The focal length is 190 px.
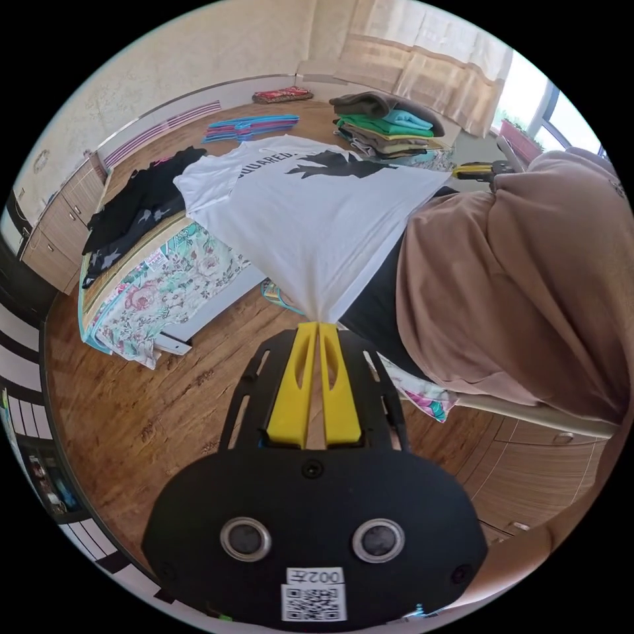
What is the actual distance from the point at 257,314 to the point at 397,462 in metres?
1.028

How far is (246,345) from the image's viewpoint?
3.069 ft

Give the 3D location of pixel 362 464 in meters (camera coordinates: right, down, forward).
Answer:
(0.013, 0.043, 0.047)

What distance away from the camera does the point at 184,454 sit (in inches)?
27.42

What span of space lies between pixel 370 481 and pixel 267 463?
0.032m

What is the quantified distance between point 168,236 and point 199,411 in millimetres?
845

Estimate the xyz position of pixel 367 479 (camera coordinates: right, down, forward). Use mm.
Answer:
(14, 46, 42)

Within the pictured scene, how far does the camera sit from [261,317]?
0.994 m

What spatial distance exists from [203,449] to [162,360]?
56.2 cm

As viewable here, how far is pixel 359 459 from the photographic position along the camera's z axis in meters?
0.048

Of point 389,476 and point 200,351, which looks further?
point 200,351

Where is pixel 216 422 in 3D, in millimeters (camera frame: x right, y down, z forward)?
(-536, 512, 788)

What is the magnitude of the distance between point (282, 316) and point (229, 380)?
17.60 inches

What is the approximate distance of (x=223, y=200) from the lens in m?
0.401

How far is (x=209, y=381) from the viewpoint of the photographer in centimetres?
85.4

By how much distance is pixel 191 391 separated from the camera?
824 millimetres

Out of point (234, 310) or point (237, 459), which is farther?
point (234, 310)

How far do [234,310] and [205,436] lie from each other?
2.343 feet

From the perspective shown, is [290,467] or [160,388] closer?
[290,467]

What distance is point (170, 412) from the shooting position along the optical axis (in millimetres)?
765

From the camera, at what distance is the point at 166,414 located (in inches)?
29.76
